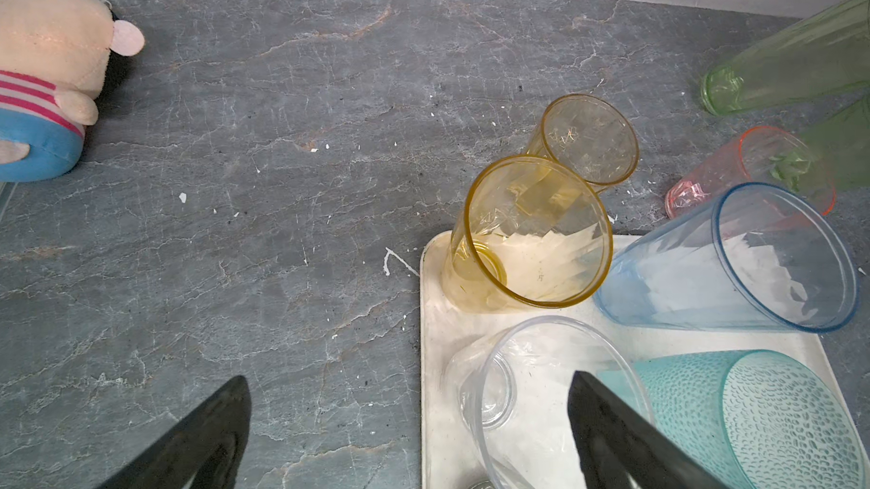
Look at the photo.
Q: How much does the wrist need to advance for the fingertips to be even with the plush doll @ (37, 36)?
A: Around 24.1 centimeters to go.
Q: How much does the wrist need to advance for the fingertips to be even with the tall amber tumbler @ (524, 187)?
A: Around 12.9 centimeters to go.
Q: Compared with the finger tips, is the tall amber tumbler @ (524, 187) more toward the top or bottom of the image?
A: The tall amber tumbler @ (524, 187) is nearer the top of the image than the finger tips.
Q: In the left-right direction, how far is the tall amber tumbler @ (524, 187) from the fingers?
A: About 7.5 centimeters to the right.
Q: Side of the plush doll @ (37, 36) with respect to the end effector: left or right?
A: Left.
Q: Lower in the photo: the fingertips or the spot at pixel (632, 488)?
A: The spot at pixel (632, 488) is lower in the photo.
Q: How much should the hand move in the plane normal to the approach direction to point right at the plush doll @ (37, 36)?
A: Move the gripper 30.6 centimeters to the left and 9.2 centimeters up.
